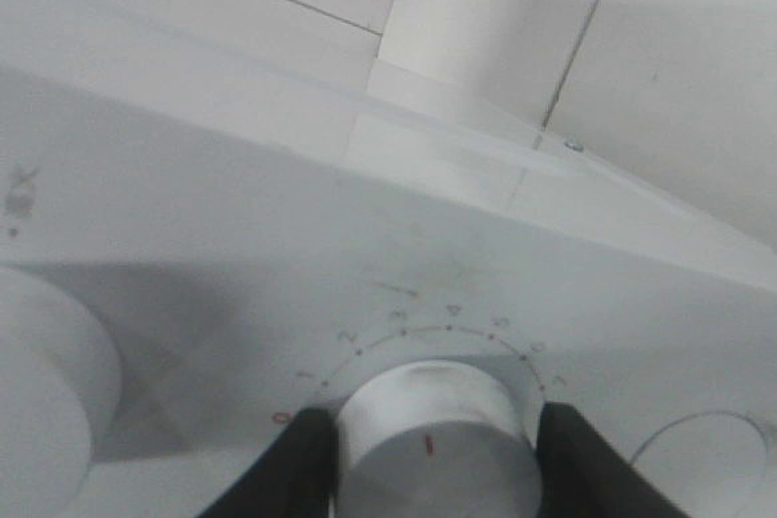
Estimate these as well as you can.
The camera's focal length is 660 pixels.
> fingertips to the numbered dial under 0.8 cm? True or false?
false
